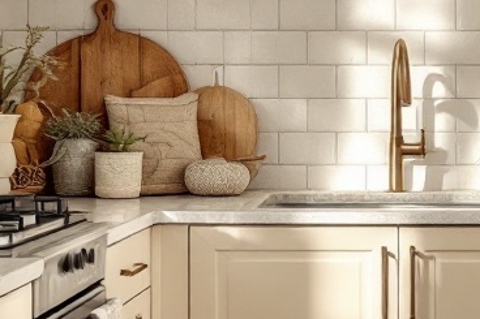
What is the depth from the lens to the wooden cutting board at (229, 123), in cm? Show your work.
Edges: (228, 87), (228, 161)
Physical span parallel to the image plane: about 21.9 cm
Span in the image = 161 - 87 = 74 px
Focal length: about 1420 px
Distance from the camera = focal length * physical span / span in the image = 1420 * 21.9 / 74 = 420.2 cm
